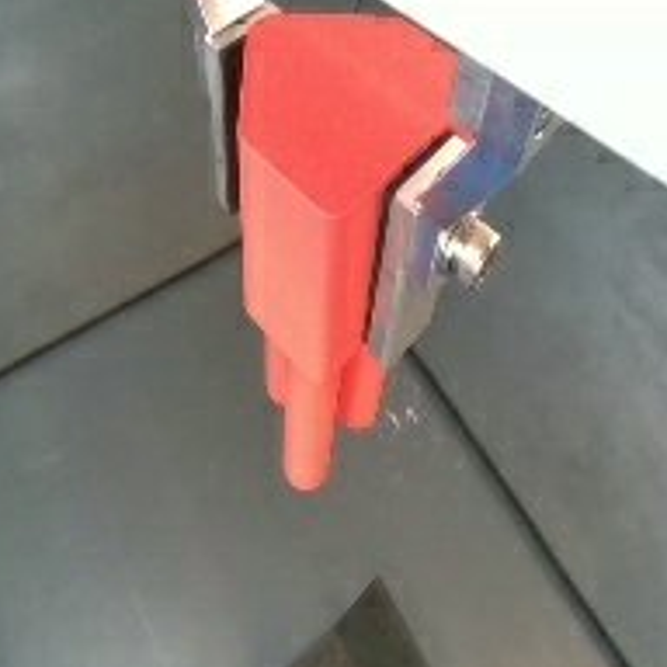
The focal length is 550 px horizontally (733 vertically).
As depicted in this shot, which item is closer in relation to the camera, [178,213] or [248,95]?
[248,95]

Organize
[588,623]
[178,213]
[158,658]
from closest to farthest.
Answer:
[158,658]
[588,623]
[178,213]

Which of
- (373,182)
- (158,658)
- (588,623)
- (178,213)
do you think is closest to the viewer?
(373,182)

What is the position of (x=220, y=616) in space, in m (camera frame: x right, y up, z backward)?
(-0.073, -0.137, -0.340)

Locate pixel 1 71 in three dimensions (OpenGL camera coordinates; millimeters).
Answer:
(-237, 141, -371)

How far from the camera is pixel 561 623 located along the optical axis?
368 mm

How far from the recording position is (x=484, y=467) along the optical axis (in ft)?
1.356

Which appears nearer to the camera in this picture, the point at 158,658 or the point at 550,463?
the point at 158,658

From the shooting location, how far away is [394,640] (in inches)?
12.51

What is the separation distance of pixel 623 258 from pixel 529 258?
5.8 centimetres

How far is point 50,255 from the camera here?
0.400 m

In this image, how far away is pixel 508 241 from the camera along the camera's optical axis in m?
0.413

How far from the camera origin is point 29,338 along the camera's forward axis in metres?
0.400

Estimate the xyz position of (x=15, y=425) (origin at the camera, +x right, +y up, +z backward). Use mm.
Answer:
(-236, -51, -380)

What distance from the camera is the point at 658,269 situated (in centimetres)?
35.9

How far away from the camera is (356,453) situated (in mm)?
406

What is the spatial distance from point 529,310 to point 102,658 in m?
0.336

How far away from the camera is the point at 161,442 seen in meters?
0.389

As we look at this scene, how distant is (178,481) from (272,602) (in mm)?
93

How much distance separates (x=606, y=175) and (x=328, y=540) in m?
0.259

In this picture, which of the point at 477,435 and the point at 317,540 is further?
the point at 477,435

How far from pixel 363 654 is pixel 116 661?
15.3 cm

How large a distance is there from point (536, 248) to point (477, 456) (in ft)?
0.397
